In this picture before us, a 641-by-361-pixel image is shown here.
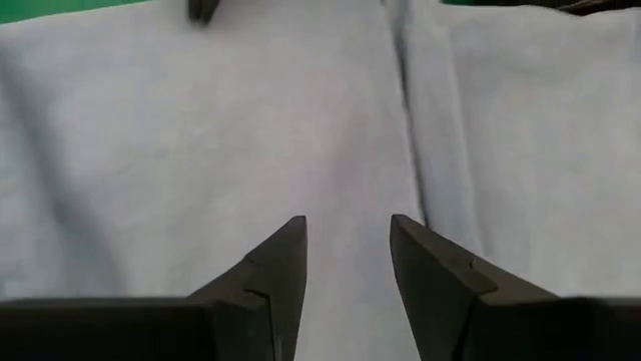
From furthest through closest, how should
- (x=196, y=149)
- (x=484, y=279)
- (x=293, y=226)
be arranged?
(x=196, y=149) → (x=293, y=226) → (x=484, y=279)

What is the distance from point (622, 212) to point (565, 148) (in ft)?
0.170

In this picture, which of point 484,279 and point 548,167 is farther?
point 548,167

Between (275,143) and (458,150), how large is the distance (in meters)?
0.097

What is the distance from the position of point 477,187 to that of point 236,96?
5.63 inches

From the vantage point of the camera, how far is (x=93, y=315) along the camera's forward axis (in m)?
0.034

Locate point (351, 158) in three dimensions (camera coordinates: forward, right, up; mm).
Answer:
(173, 16, 12)

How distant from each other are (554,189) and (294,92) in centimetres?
16.8

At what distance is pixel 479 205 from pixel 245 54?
0.156 m

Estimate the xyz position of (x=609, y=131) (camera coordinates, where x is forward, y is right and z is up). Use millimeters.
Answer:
(217, 195, 34)

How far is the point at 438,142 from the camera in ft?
0.576

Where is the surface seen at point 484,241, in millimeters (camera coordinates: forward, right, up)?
(178, 91, -33)

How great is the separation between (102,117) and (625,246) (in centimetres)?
30.0

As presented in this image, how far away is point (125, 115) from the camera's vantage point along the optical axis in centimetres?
15.5

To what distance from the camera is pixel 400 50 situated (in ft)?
0.629

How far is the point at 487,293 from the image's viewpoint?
0.194 ft

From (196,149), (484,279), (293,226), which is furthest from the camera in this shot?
(196,149)

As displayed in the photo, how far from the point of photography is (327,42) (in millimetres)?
190

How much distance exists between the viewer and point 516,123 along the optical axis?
8.01 inches

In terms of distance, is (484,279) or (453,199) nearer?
(484,279)

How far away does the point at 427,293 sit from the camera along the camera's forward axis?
3.19 inches

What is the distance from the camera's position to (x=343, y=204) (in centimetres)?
16.6

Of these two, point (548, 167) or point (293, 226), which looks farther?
point (548, 167)
